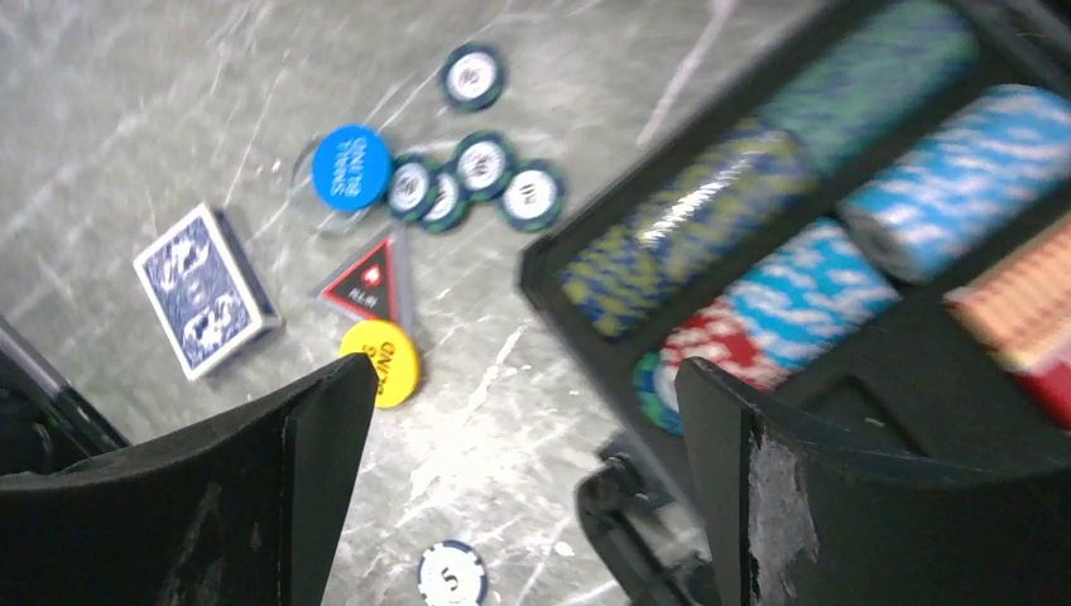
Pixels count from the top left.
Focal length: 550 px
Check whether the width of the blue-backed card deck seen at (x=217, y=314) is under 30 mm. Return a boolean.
False
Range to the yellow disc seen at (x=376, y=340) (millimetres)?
304 mm
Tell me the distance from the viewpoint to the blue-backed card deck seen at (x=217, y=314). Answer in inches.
12.9 in
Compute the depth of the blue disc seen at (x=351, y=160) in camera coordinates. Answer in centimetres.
31.3 cm
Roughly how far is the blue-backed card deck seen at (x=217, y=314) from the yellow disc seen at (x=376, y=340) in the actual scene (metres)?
0.108 m
